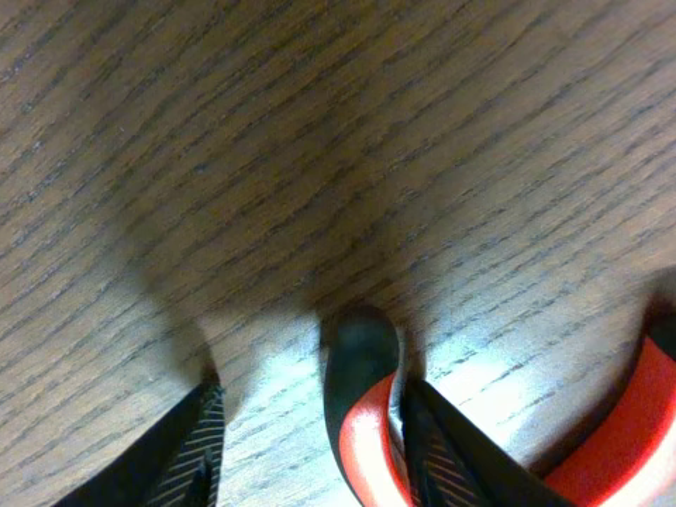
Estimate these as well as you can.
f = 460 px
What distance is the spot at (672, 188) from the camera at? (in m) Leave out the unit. 0.081
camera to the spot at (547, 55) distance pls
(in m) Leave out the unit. 0.071
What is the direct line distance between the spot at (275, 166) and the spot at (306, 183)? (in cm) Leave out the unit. 0.6
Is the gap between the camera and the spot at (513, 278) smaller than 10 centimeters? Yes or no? yes
